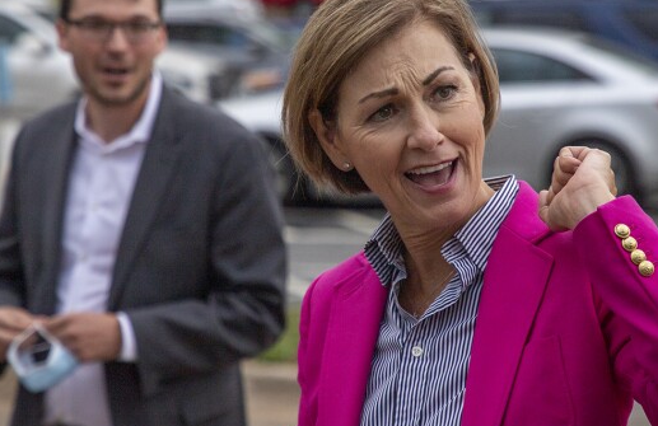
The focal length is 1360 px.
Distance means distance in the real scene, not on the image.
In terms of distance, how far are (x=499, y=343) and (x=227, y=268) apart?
161 cm

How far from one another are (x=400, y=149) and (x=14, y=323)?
1.59 m

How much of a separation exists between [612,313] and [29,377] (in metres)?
1.79

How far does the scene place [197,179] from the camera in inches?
145

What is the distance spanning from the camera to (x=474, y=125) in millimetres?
2365

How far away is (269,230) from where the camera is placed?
12.3ft

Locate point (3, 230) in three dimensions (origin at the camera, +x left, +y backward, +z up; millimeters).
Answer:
(921, -3887, -51)

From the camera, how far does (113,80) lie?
3.82 meters

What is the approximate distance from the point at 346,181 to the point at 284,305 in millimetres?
1296

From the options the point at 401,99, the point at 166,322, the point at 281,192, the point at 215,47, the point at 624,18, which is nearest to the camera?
the point at 401,99

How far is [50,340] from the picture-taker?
3501mm

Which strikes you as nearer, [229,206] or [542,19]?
[229,206]

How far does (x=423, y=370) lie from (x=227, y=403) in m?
1.57

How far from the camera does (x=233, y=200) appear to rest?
3.70 m

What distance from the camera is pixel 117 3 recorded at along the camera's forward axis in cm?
402

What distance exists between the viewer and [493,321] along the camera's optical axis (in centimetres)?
220

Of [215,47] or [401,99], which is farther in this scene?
[215,47]

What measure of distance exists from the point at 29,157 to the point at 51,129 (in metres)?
0.10

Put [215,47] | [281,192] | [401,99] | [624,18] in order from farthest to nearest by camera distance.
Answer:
1. [215,47]
2. [624,18]
3. [281,192]
4. [401,99]

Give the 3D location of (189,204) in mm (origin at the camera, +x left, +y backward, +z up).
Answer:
(375, -3663, 24)

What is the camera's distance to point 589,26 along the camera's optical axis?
1693 cm

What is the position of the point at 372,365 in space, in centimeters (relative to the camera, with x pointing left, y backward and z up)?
(-8, -239, -27)

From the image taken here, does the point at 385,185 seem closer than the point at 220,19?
Yes
